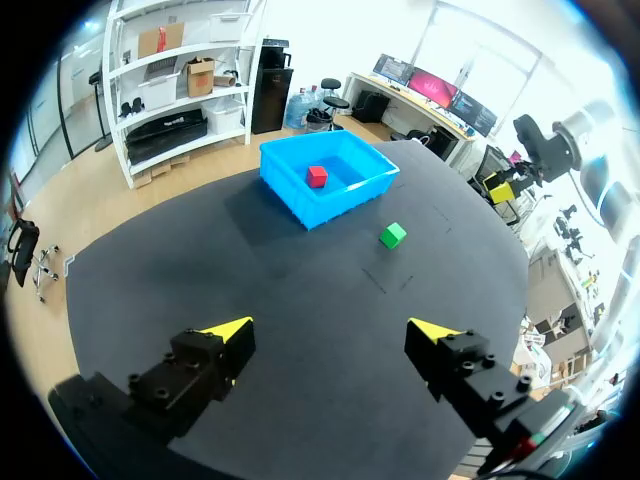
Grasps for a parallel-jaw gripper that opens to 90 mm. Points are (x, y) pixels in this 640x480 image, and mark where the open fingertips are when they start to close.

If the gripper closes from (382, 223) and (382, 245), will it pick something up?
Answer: No

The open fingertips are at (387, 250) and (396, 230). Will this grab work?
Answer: Yes

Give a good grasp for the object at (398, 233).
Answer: [[381, 226], [402, 251]]

